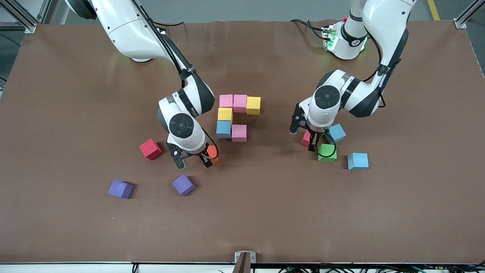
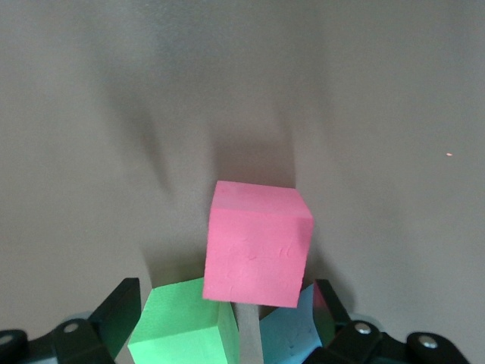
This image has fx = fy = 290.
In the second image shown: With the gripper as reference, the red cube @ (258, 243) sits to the right.
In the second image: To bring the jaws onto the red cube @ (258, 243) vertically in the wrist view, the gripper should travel 1.1 inches up.
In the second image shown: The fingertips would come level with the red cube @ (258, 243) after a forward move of 0.2 inches.
